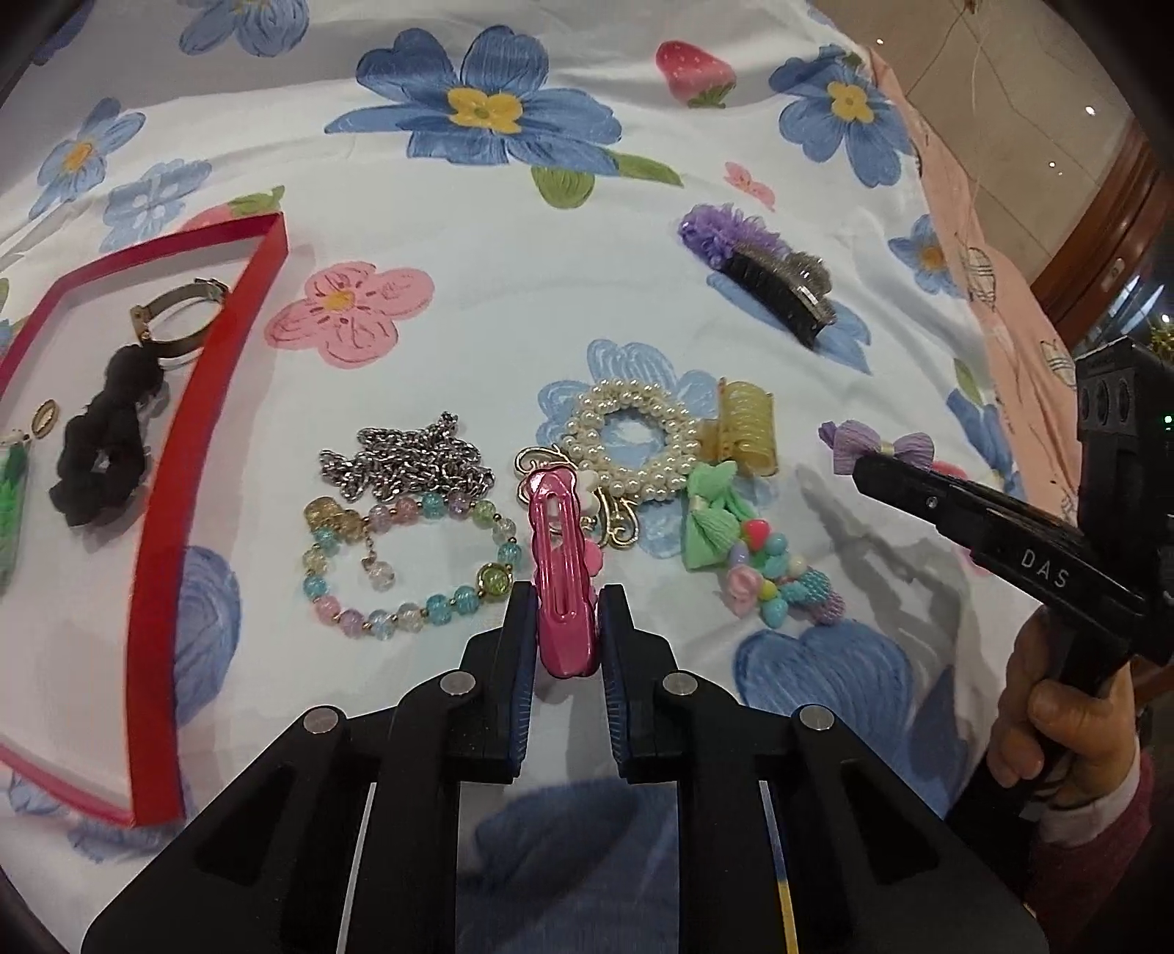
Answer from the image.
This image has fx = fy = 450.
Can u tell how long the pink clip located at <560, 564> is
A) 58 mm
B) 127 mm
A
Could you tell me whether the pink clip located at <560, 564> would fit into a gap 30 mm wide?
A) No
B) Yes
B
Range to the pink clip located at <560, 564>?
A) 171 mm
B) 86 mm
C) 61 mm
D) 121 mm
D
